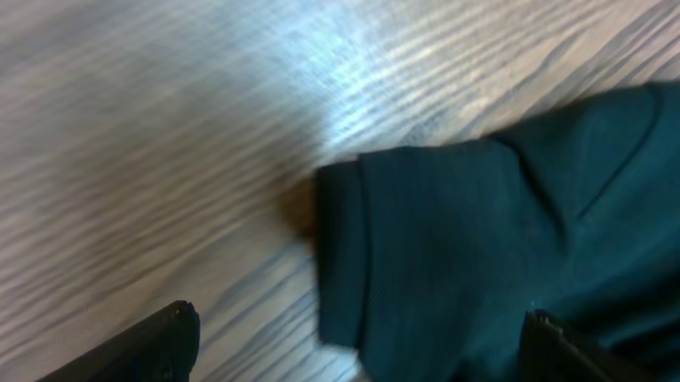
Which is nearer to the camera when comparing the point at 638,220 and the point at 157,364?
the point at 157,364

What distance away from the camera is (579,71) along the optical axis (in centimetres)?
16.8

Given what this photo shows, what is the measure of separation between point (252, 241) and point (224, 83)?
60mm

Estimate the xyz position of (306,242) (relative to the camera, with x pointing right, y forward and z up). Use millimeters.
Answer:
(-13, 161, -20)

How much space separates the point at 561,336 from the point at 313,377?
0.389 feet

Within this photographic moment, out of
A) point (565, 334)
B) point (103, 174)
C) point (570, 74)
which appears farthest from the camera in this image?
point (570, 74)

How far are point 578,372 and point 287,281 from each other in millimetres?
111

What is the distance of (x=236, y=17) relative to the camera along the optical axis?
0.145m

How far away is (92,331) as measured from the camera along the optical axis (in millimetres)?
153

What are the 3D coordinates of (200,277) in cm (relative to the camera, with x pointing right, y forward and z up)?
(-5.3, 15.6, -3.3)

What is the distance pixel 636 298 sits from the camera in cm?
17.5

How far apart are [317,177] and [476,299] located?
77 mm

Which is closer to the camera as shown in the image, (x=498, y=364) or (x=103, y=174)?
(x=103, y=174)

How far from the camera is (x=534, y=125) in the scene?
0.538 feet

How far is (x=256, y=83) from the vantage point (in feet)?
0.490

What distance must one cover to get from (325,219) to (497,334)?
8.4 cm

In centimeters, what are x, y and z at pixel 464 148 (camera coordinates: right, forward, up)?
(5.0, 15.7, 1.7)

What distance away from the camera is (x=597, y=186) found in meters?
0.159

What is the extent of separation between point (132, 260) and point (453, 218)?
0.120 meters

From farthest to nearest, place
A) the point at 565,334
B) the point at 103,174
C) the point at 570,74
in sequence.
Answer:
1. the point at 570,74
2. the point at 103,174
3. the point at 565,334

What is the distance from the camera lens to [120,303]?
0.503 ft

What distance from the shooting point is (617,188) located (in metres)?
0.160

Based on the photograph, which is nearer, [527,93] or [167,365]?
[167,365]
